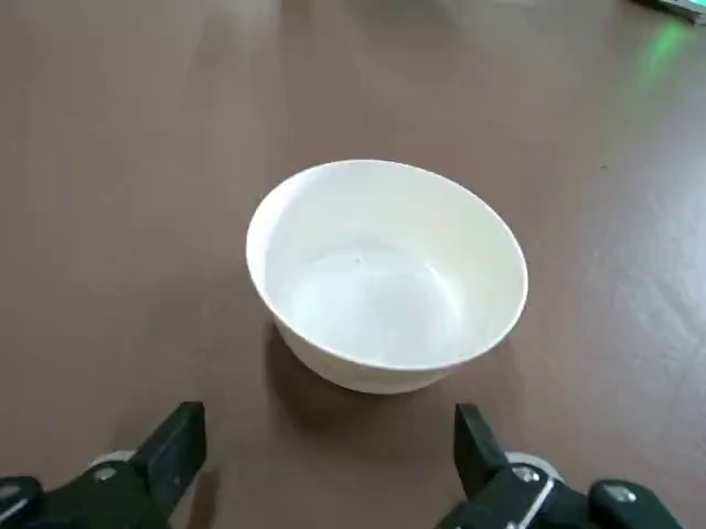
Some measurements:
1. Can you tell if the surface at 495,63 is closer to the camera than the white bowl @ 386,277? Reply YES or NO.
NO
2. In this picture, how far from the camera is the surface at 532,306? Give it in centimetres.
about 23.0 centimetres
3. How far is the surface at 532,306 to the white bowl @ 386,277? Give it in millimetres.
about 81 millimetres
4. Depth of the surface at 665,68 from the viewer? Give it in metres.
about 0.483 metres
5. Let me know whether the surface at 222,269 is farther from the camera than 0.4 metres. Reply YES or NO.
NO
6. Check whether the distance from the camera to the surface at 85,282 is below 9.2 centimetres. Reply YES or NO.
NO
